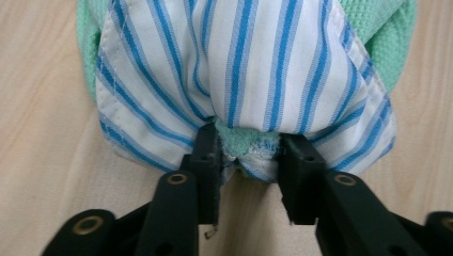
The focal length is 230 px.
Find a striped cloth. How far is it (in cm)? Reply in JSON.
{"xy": [259, 64], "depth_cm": 6.8}
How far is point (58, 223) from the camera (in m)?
0.104
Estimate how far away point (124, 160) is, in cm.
11.0
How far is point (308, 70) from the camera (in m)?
0.070
